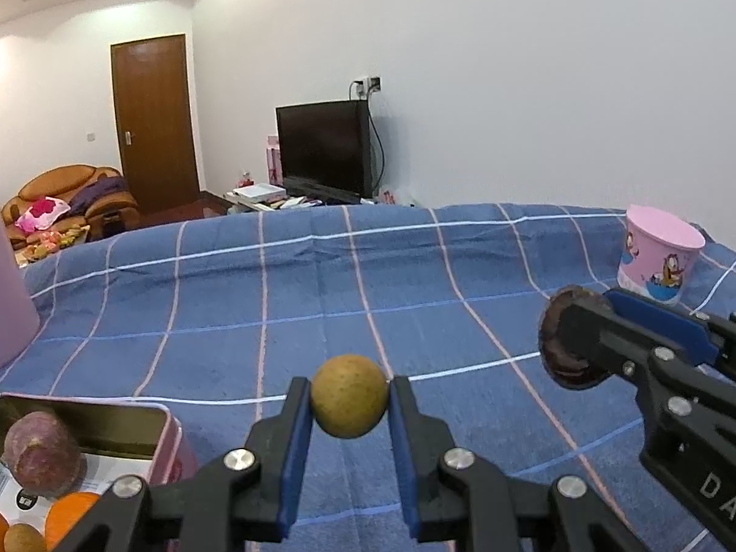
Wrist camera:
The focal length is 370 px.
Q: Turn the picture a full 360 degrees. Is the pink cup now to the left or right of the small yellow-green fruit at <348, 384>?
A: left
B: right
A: B: right
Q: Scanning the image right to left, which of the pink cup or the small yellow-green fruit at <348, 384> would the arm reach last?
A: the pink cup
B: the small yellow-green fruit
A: B: the small yellow-green fruit
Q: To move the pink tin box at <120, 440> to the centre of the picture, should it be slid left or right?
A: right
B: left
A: A: right
